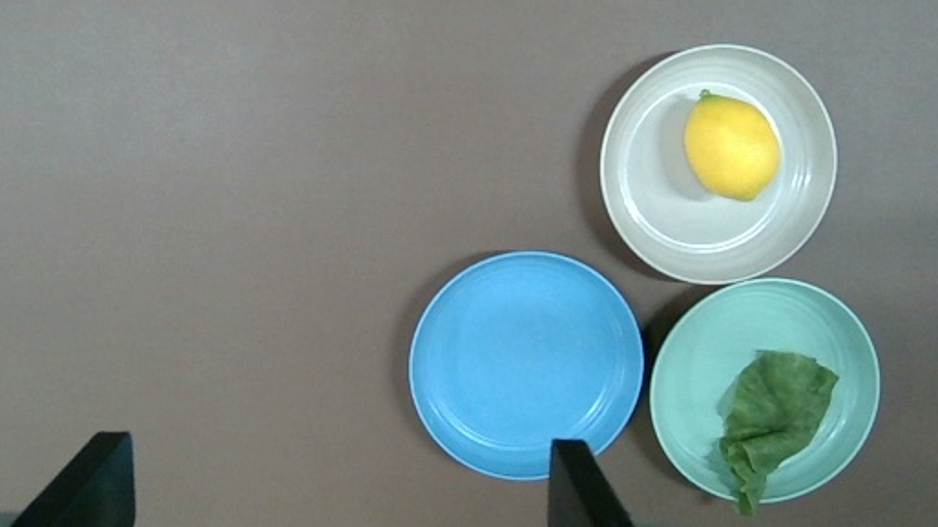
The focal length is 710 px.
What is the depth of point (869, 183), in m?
0.607
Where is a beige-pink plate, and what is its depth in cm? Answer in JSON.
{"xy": [648, 217], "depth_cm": 59.8}
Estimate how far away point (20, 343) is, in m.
0.614
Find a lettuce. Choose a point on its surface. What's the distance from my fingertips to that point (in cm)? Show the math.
Where the fingertips would meet: at (342, 473), depth ≈ 16.4 cm
Lettuce: at (772, 413), depth ≈ 60.5 cm
Ahead = object depth - fingertip depth = 60.5 - 16.4 = 44.1 cm
Right of the fingertips ≈ 34.3 cm
Down from the fingertips ≈ 11.6 cm
Total distance = √(ahead² + right² + down²) = √(44.1² + 34.3² + 11.6²) = 57.1 cm
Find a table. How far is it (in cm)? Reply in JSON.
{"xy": [336, 482], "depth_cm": 62.8}
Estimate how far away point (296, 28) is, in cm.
59.1
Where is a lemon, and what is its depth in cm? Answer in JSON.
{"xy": [734, 146], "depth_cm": 54.6}
